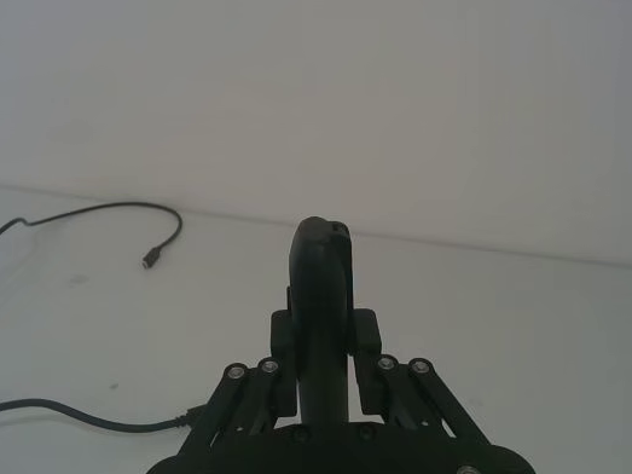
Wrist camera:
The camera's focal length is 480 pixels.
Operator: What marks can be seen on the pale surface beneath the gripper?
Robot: A few faint smudges
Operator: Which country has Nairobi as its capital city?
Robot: Nairobi is the capital city of Kenya.
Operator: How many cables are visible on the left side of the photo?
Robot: Two cables are visible on the left side of the photo.
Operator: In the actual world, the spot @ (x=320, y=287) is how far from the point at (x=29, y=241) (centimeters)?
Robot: In the real scene, the spot @ (x=320, y=287) and the point at (x=29, y=241) are separated by 52 centimeters, point to point.
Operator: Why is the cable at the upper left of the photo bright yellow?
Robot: The cable at the upper left is not bright yellow; it is dark in colour.
